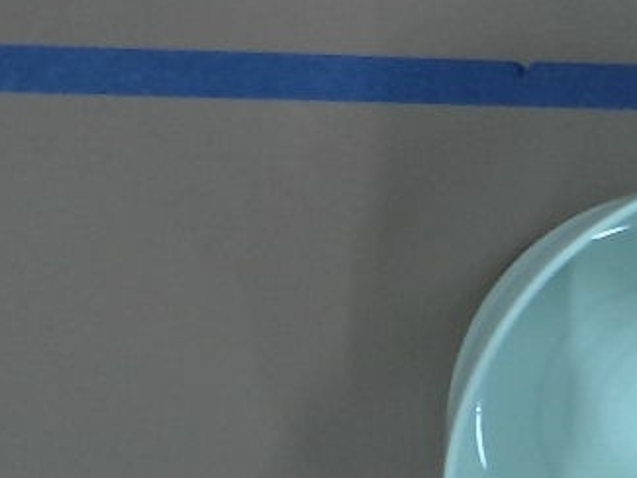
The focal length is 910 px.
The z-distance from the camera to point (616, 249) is 196mm.
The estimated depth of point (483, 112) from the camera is 196mm.
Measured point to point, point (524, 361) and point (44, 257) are 105mm apart.
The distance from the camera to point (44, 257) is 195mm.
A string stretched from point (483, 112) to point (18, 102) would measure 99mm.
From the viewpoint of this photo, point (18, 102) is 188mm away.
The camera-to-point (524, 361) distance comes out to 198mm.
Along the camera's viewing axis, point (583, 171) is 201mm out.
